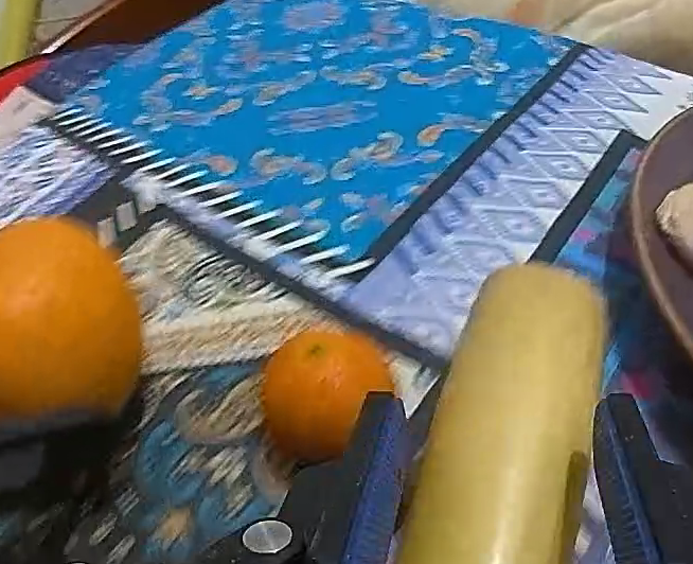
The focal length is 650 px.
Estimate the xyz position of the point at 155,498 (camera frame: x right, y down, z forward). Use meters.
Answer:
(-0.050, 0.054, 0.156)

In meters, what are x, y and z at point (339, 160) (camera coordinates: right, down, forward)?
(-0.003, -0.044, 0.240)

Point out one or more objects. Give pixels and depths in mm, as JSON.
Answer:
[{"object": "long yellow fruit", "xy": [493, 508], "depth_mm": 110}]

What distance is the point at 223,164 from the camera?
0.24m

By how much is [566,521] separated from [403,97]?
0.644ft

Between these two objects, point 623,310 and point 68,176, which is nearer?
point 623,310

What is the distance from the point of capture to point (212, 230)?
22.1 cm

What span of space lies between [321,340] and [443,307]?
0.05m

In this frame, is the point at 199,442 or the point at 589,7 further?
the point at 589,7

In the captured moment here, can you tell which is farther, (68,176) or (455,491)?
(68,176)

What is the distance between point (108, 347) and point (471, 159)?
14.5 cm

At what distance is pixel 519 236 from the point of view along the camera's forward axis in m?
0.20

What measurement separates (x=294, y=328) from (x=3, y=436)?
9.1 centimetres

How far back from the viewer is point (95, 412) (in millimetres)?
139

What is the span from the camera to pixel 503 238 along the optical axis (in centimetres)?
20.3

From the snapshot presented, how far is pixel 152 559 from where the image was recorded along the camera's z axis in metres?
0.14

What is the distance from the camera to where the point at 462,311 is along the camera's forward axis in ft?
0.61

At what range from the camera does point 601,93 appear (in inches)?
9.84
